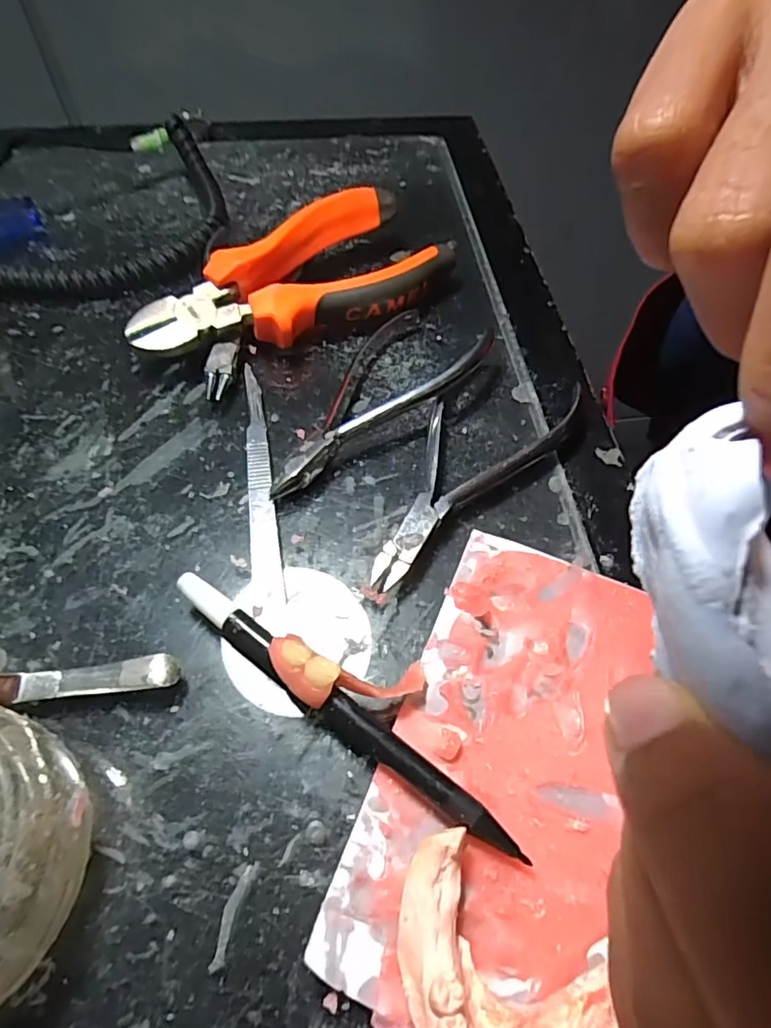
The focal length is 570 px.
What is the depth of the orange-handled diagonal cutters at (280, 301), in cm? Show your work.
Edges: (126, 340), (395, 208)
Real size across the line of sight ≈ 14.0 cm
Apparent size = √((395 - 126)² + (340 - 208)²) = 300 px
Distance = focal length · real size / apparent size = 570 · 14.0 / 300 = 26.6 cm
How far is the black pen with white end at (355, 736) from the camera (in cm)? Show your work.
Edges: (177, 583), (528, 865)
Real size across the line of sight ≈ 14.0 cm
Apparent size = √((528 - 177)² + (865 - 583)²) = 450 px
Distance = focal length · real size / apparent size = 570 · 14.0 / 450 = 17.7 cm
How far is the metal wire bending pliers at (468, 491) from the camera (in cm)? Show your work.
Edges: (370, 575), (581, 391)
Real size across the line of sight ≈ 11.3 cm
Apparent size = √((581 - 370)² + (575 - 391)²) = 280 px
Distance = focal length · real size / apparent size = 570 · 11.3 / 280 = 23.0 cm
